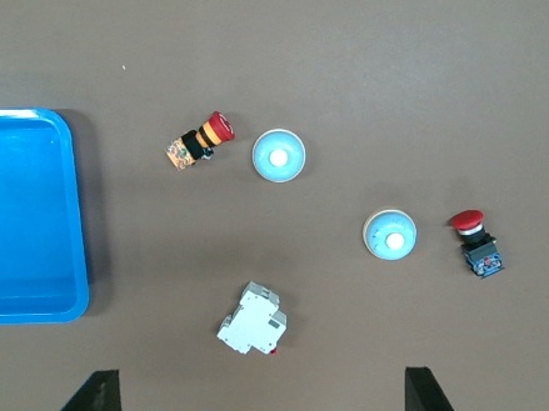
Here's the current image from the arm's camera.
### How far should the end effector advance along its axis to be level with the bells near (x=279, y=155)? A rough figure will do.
That'd be 40 centimetres.

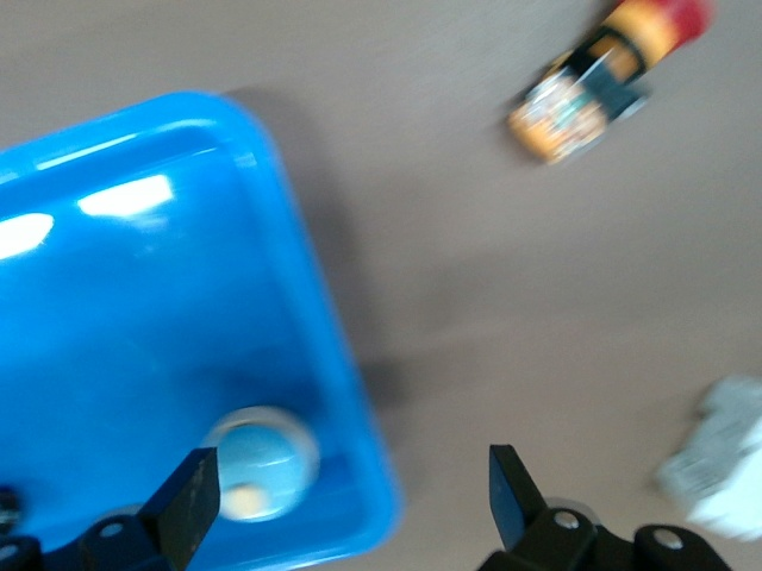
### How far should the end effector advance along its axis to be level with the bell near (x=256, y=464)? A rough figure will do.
That'd be 8 centimetres.

